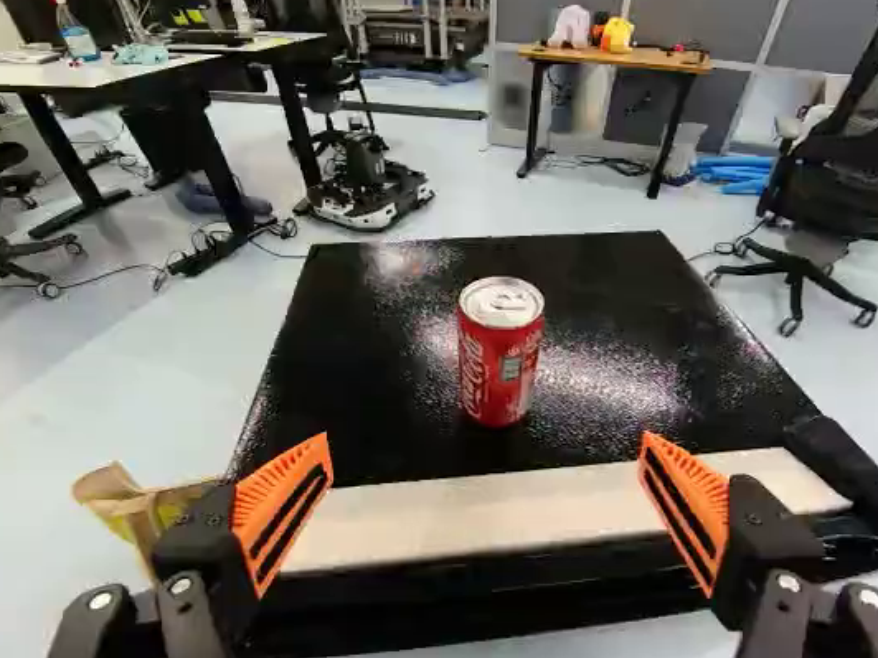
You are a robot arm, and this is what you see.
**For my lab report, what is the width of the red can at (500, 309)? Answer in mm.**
About 53 mm.

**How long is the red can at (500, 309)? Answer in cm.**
About 11.1 cm.

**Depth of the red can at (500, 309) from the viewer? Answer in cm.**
About 25.5 cm.

